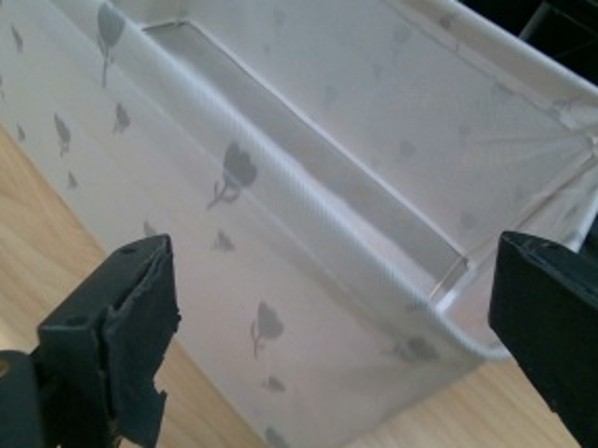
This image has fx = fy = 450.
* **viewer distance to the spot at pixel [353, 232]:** 16 cm
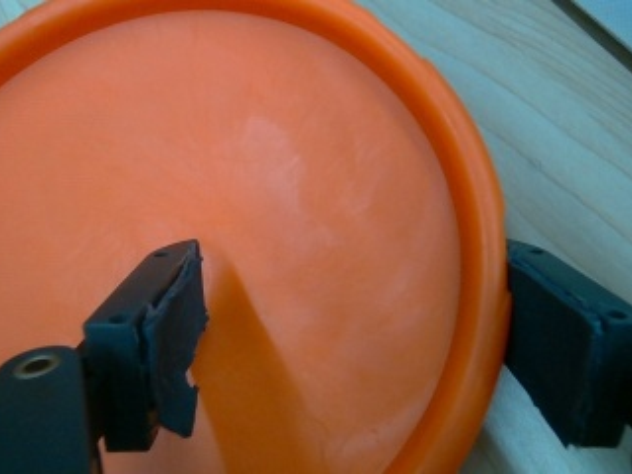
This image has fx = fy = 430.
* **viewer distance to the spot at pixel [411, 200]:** 10 cm
